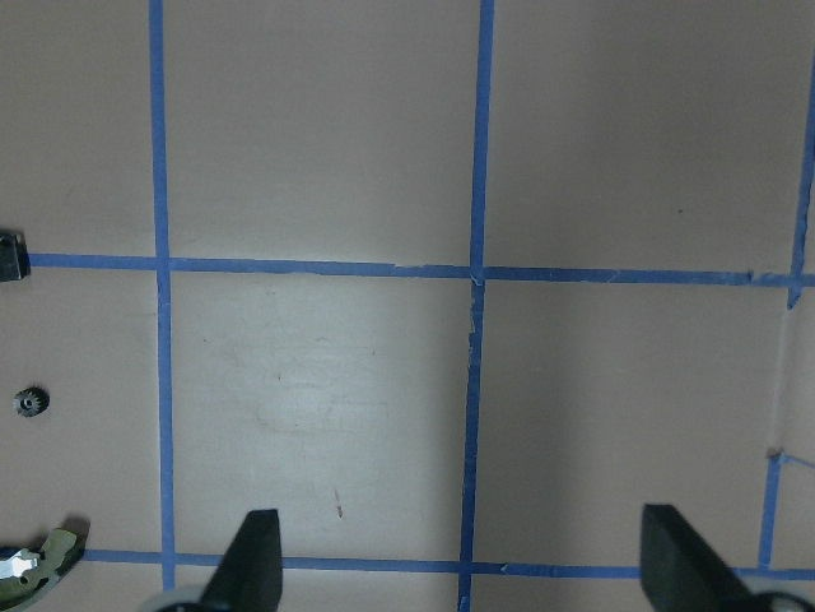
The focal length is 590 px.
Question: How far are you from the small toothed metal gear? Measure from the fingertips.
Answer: 42.7 centimeters

